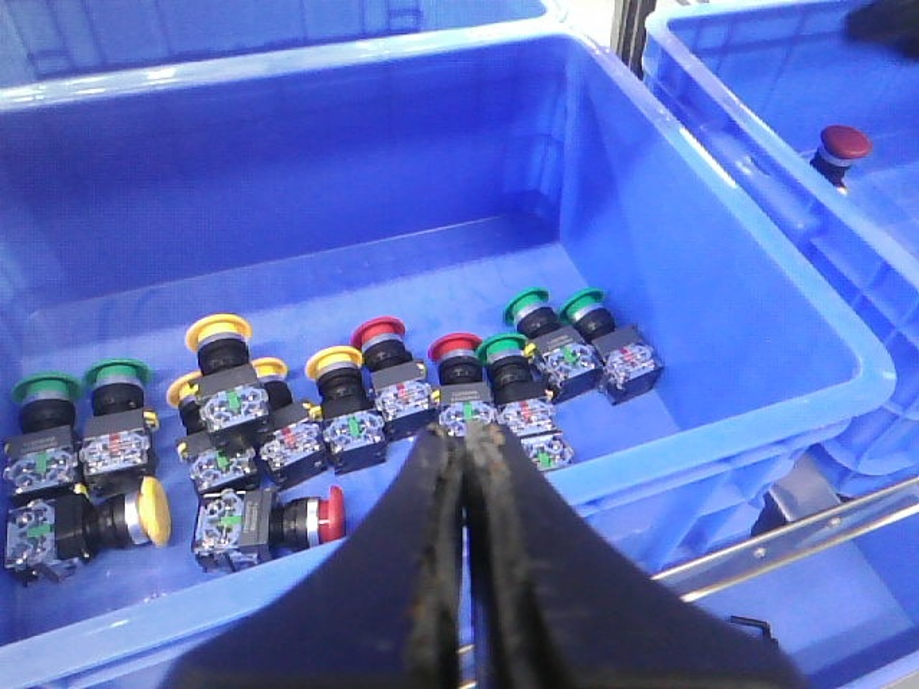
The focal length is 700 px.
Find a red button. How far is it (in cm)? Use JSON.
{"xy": [843, 142], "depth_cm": 56.4}
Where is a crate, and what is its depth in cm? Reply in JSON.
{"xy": [754, 78], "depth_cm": 57.6}
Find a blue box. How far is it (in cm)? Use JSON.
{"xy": [52, 39], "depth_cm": 66.5}
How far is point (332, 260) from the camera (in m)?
0.550
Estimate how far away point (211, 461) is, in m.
0.406
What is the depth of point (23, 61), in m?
0.641
